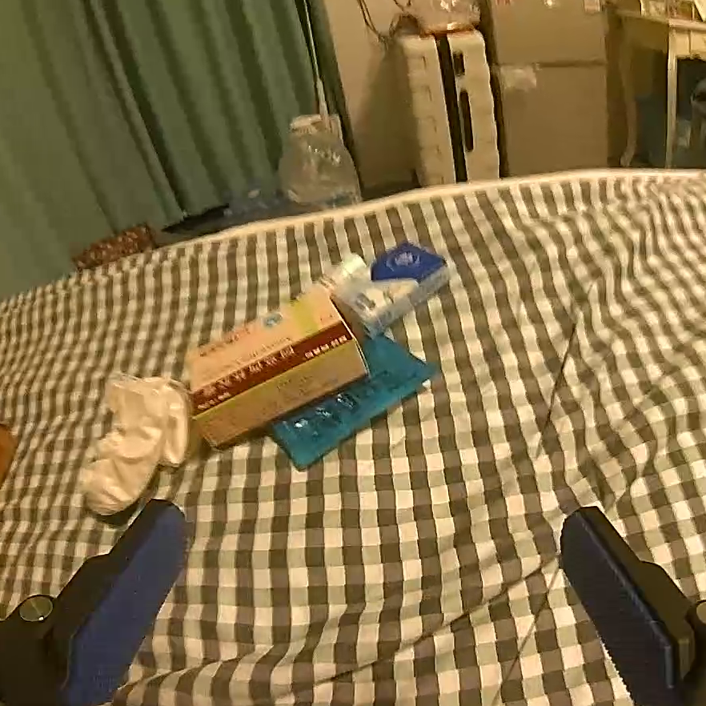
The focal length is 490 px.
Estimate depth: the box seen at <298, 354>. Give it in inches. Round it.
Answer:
The camera is separated from the box seen at <298, 354> by 11in.
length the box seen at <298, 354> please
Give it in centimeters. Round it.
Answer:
The true length of the box seen at <298, 354>, not its pixel size, is 10cm.
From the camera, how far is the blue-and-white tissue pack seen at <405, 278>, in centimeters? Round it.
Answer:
The range from the camera to the blue-and-white tissue pack seen at <405, 278> is 32cm.
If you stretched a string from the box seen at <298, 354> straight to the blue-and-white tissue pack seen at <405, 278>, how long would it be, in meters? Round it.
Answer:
The 3D distance between the box seen at <298, 354> and the blue-and-white tissue pack seen at <405, 278> comes to 0.10m.
